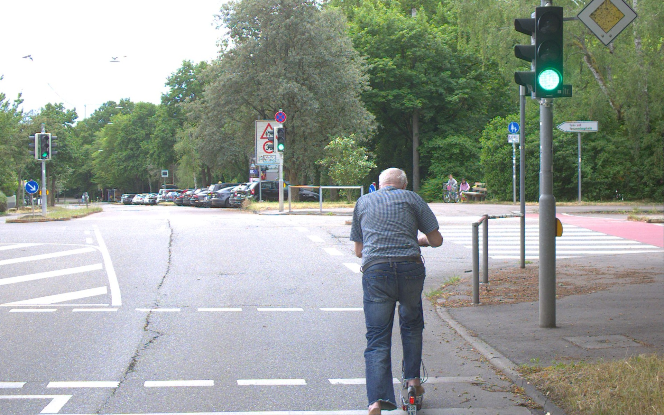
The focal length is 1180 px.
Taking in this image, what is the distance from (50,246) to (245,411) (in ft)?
52.8

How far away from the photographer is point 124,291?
1555 centimetres

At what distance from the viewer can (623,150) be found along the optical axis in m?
42.7

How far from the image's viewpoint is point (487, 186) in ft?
191

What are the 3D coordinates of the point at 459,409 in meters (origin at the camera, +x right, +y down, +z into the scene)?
(0.86, 1.37, 7.93)

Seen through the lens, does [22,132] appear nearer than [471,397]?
No

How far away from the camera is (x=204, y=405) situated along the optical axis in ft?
26.5

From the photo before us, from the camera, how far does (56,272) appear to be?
18254 millimetres

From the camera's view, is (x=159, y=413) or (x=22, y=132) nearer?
(x=159, y=413)

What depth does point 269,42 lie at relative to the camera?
5105cm

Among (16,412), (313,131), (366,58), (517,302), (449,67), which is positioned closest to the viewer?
(16,412)

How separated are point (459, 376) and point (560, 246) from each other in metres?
14.9

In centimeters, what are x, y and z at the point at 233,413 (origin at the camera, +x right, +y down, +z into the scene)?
(-64, 138, 786)

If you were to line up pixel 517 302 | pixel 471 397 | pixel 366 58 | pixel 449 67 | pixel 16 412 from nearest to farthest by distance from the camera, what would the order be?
1. pixel 16 412
2. pixel 471 397
3. pixel 517 302
4. pixel 366 58
5. pixel 449 67

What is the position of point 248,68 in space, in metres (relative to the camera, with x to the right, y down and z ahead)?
(-3.58, -5.92, 52.32)

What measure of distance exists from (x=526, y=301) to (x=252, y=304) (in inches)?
130

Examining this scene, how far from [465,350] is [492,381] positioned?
1.43 meters

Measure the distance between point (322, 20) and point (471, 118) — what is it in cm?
1431

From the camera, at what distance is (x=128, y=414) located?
7.81 m

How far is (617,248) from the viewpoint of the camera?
2385cm

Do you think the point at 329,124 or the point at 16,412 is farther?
the point at 329,124

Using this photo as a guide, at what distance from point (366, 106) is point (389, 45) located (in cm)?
981

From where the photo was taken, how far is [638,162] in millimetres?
42518
